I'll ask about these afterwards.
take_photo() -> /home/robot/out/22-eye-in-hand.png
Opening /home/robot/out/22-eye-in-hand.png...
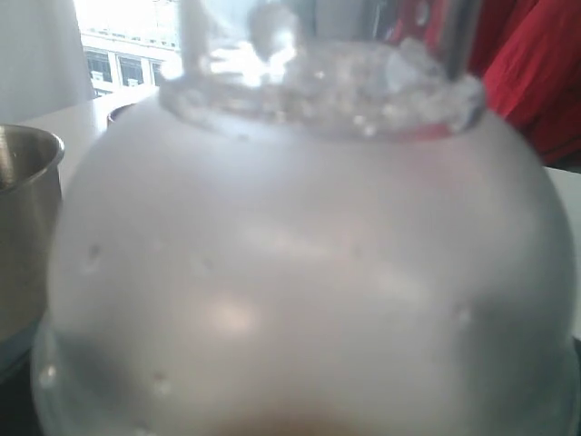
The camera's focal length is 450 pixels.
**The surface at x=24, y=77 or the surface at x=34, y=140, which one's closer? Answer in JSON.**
{"estimate": "surface at x=34, y=140"}

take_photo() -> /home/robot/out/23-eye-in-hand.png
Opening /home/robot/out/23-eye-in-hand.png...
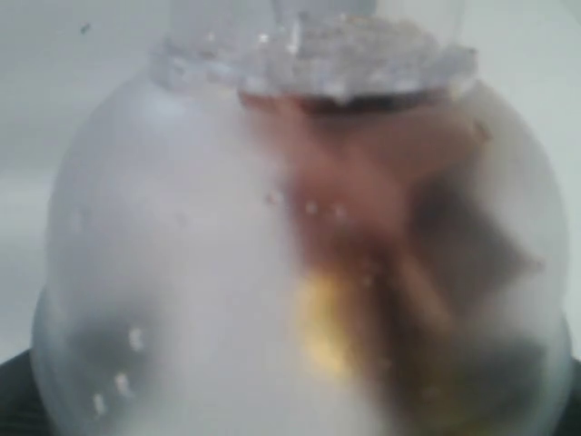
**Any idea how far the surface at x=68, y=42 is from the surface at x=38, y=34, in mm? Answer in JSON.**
{"estimate_mm": 25}

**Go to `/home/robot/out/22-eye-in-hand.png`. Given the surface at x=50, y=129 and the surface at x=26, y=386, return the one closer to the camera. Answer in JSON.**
{"estimate": "surface at x=26, y=386"}

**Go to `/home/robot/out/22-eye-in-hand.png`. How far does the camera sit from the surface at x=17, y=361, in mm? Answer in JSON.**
{"estimate_mm": 80}

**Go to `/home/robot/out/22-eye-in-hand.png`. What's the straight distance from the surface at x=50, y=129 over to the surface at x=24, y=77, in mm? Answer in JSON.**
{"estimate_mm": 110}

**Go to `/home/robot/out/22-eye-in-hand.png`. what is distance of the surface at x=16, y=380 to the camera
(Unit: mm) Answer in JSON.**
{"estimate_mm": 78}

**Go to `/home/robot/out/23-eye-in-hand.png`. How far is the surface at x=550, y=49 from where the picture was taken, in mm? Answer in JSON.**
{"estimate_mm": 322}

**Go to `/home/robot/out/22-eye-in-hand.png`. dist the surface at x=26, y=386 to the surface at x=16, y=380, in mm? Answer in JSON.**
{"estimate_mm": 3}

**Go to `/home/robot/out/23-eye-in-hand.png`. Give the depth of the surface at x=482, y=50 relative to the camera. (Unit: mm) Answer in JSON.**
{"estimate_mm": 391}

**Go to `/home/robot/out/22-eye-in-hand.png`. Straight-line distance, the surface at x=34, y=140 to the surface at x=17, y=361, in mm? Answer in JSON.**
{"estimate_mm": 175}

